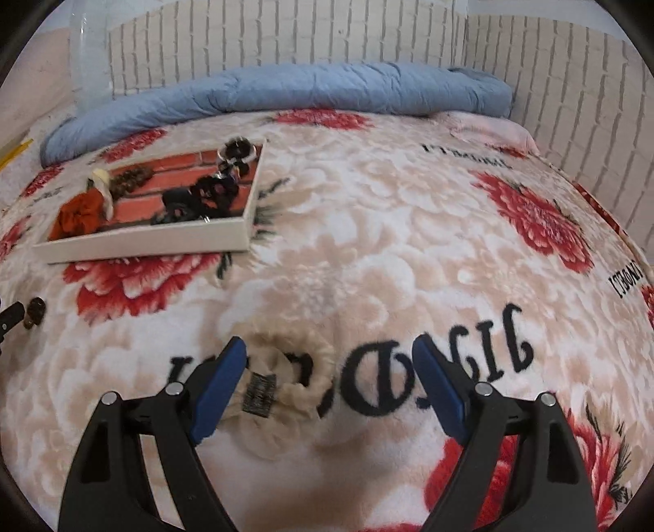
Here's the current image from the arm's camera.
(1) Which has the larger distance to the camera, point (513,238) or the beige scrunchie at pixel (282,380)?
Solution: point (513,238)
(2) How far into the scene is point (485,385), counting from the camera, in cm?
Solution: 6.9
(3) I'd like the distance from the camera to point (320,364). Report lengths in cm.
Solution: 12.6
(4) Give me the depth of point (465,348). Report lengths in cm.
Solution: 15.5
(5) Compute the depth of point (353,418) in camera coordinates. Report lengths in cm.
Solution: 12.4
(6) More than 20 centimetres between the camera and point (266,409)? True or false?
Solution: False
